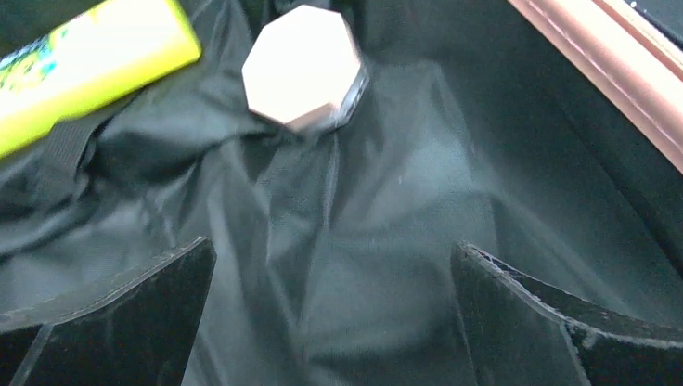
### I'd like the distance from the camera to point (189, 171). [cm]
22.6

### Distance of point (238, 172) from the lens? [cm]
21.4

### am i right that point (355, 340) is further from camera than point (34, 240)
no

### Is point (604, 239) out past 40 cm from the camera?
no

